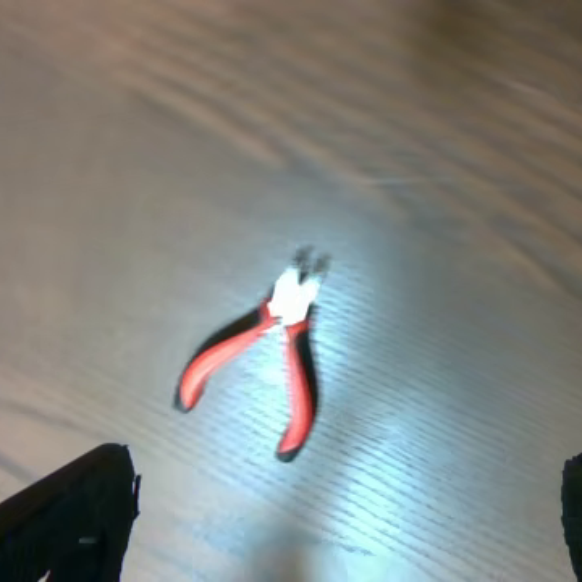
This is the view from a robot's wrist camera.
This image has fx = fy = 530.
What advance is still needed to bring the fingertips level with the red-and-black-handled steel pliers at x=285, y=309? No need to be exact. It's 6 in.
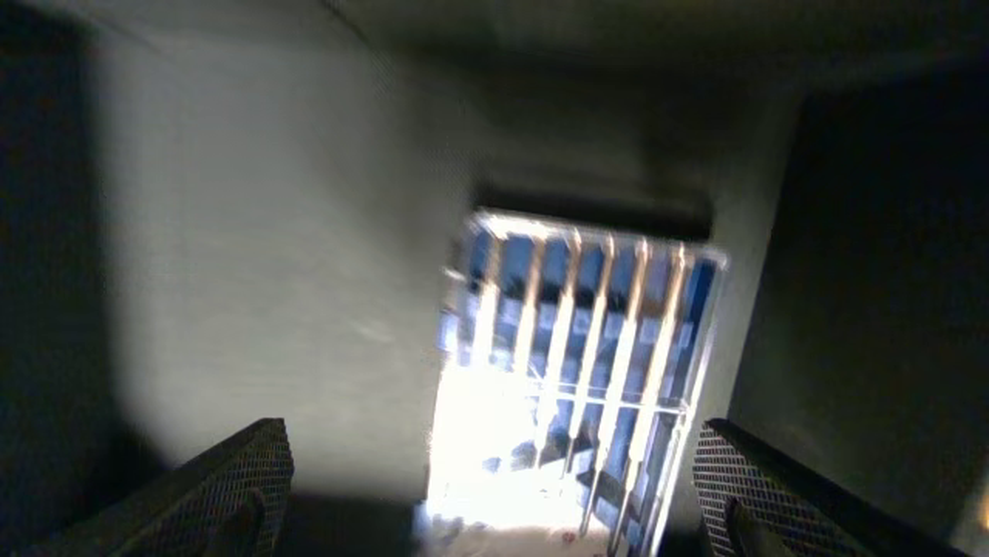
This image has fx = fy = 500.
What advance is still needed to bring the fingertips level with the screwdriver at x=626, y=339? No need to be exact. It's 2 in.
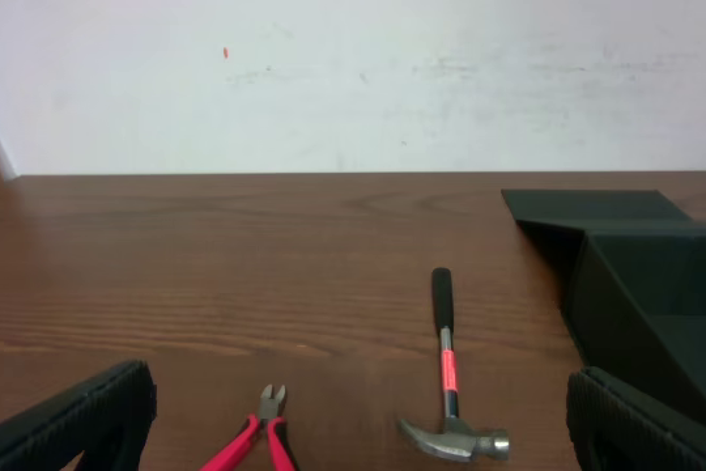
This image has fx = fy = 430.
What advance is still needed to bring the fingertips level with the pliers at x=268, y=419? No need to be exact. It's 5 in.
